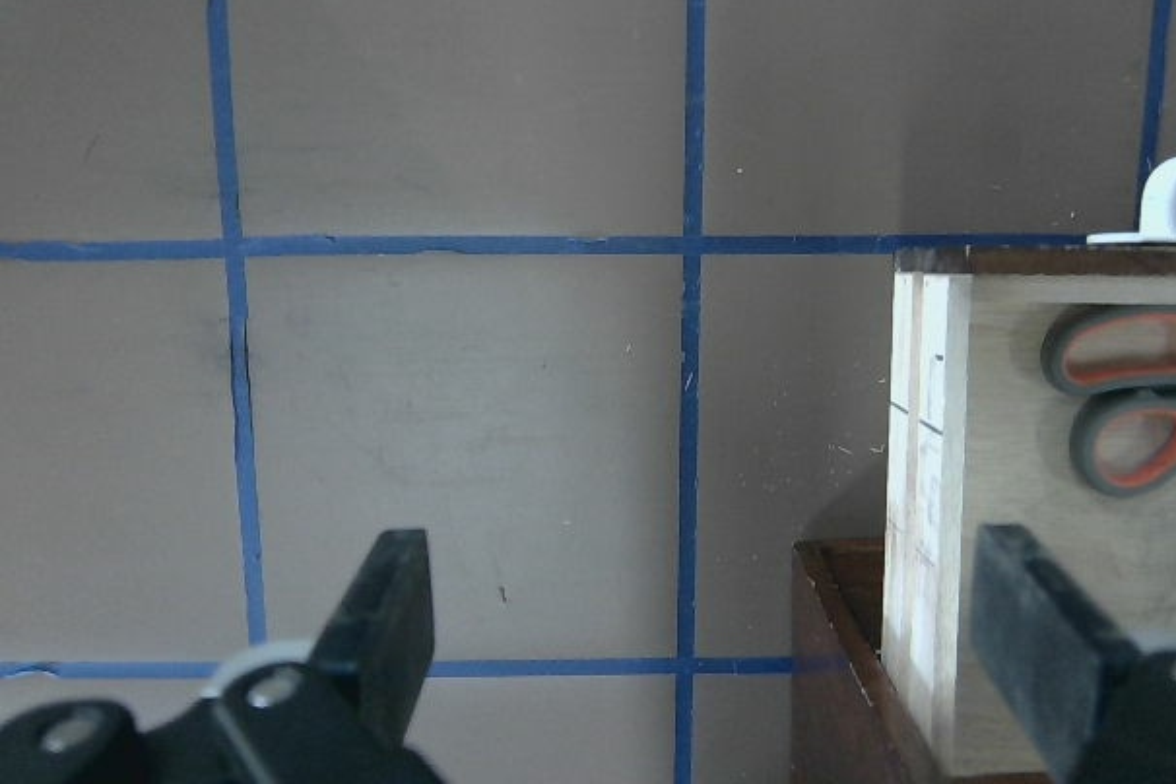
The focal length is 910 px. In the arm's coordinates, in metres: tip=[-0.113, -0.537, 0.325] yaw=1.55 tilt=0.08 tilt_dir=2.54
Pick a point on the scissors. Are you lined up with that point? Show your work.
Scissors: at (1157, 367)
Where the gripper would land: (646, 304)
Error right in the picture ≈ 0.203 m
Error up in the picture ≈ -0.015 m
Picture right, in the arm's axes = (cos(yaw), sin(yaw)) = (cos(1.55), sin(1.55)) = (0.021, 1.000)
Picture up, in the arm's axes = (-sin(yaw), cos(yaw)) = (-1.000, 0.021)
Move = error right * picture right + error up * picture up = 0.203 * (0.021, 1.000) + (-0.015) * (-1.000, 0.021) = (0.019, 0.203) m
Target = tip + move = (-0.113, -0.537) + (0.019, 0.203) = (-0.094, -0.334) m
Length of the move = sqrt(0.019^2 + 0.203^2) = 0.204 m
Lined up (within 0.02 m)? 0.204 >= 0.02, so no
